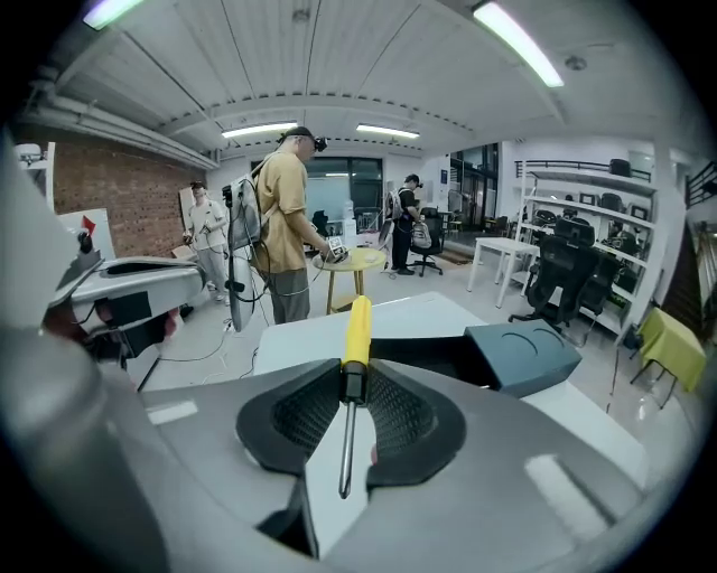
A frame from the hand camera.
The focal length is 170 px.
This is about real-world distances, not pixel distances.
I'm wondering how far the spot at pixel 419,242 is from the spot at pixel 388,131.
Approximately 82.4in.
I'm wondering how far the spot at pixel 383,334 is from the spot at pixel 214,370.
Approximately 63.9in.
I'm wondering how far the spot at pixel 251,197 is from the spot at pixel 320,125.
Approximately 134.1in.
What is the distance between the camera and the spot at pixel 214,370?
Approximately 43.8in.
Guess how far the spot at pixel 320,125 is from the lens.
Approximately 106.9in.
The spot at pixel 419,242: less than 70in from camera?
No.
